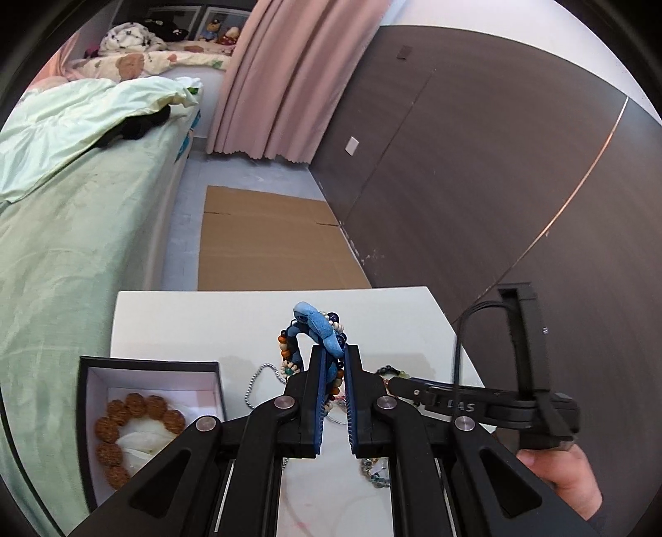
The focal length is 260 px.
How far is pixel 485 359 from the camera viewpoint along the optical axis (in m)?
0.613

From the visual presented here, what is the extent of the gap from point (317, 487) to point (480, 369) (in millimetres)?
643

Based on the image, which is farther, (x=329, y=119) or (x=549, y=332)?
(x=329, y=119)

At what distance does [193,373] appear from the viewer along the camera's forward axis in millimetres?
142

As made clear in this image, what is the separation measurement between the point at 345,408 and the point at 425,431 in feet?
0.585

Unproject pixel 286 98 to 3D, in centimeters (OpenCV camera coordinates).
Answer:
(-25.4, -104.4, 110.9)

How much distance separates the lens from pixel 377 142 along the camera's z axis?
1012 millimetres

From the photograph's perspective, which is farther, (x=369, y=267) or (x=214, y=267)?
(x=369, y=267)

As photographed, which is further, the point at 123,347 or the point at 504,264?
the point at 504,264

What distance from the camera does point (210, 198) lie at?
1.023m

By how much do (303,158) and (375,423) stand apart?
1.692 meters

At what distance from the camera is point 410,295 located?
375mm

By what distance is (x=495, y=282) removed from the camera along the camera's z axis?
0.596 metres

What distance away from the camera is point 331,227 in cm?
123.8

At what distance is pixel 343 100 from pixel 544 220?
1335 millimetres

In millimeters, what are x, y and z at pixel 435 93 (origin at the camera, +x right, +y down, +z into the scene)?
(393, -745, 704)

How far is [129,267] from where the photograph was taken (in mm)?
249

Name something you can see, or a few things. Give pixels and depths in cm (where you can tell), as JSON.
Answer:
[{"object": "open black box", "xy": [153, 367], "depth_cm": 12.7}, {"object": "bed", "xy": [62, 248]}, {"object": "blue bracelet", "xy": [318, 326]}]
